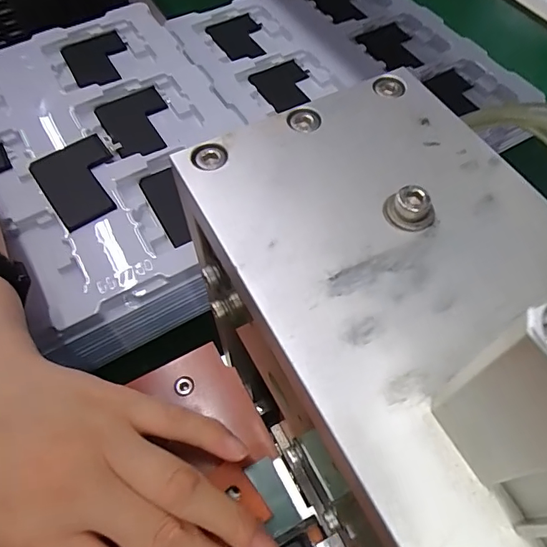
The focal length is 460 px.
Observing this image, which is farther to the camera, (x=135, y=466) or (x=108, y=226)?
(x=108, y=226)

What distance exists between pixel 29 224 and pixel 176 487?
25.2cm

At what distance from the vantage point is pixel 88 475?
6.56 inches

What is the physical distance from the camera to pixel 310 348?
0.10 m

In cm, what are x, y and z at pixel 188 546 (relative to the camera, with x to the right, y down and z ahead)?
(-3.1, 10.0, 16.7)

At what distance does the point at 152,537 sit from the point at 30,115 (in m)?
0.38

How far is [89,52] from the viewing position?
0.45 meters

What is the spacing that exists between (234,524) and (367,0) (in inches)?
23.20

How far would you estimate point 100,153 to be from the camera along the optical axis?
36.5cm

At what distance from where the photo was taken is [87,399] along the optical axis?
0.621 ft

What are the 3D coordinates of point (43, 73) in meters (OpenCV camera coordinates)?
(-0.210, -0.183, 0.418)

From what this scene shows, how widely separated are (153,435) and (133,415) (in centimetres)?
1.1

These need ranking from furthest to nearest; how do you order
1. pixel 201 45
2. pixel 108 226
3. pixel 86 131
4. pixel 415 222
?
pixel 201 45
pixel 86 131
pixel 108 226
pixel 415 222

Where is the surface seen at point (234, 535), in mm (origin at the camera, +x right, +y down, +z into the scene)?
(-15, 97, 170)

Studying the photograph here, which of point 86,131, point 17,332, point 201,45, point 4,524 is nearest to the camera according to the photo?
point 4,524

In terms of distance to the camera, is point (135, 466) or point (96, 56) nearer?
point (135, 466)

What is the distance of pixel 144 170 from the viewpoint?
362 mm

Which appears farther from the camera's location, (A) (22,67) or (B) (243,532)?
(A) (22,67)

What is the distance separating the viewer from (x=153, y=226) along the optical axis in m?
0.34

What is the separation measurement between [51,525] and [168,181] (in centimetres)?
26.2

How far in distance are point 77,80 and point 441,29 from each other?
15.25 inches

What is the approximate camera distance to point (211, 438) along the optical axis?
0.19 m

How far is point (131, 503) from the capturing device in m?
0.17
